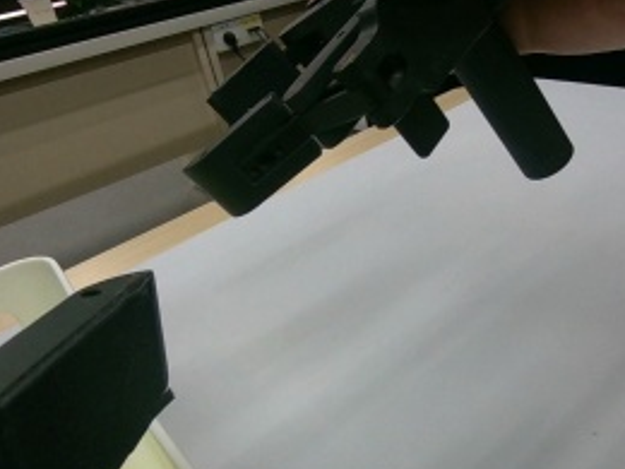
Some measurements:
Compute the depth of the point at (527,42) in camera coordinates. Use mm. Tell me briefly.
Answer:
The distance between the lens and the point at (527,42) is 193 millimetres.
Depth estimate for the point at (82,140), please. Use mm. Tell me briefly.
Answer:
Relative to the camera, the point at (82,140) sits at a depth of 1560 millimetres.
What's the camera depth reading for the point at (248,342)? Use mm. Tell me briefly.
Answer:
The point at (248,342) has a depth from the camera of 335 millimetres.
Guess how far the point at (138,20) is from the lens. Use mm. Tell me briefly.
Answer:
Looking through the camera, the point at (138,20) is about 1509 millimetres away.
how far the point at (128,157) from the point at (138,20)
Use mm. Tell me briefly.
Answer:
A string stretched from the point at (128,157) to the point at (138,20) would measure 388 millimetres.
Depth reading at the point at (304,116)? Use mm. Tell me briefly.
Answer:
Measured from the camera, the point at (304,116) is 158 millimetres away.
